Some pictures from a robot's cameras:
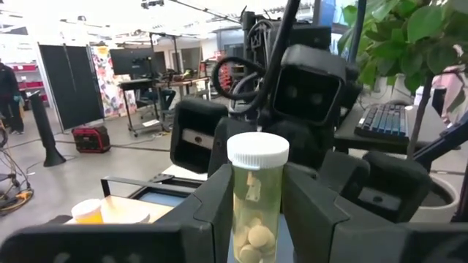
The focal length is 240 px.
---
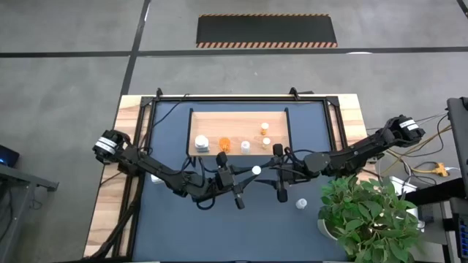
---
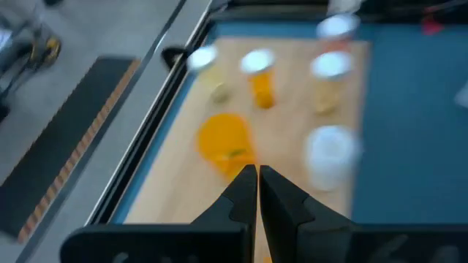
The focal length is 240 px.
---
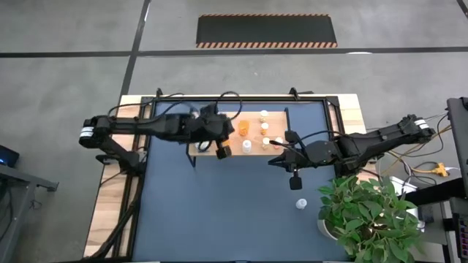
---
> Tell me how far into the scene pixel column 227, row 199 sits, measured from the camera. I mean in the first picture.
Pixel column 227, row 199 sits about 0.08 meters away.
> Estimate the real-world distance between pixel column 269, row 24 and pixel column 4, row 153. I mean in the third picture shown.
Roughly 2.25 meters.
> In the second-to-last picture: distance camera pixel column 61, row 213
It's roughly 1.42 meters from the lens.
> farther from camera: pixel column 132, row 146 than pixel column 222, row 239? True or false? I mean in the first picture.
true
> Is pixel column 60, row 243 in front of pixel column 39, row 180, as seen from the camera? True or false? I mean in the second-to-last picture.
true
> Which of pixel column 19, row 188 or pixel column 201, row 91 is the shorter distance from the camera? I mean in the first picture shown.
Pixel column 19, row 188 is closest.
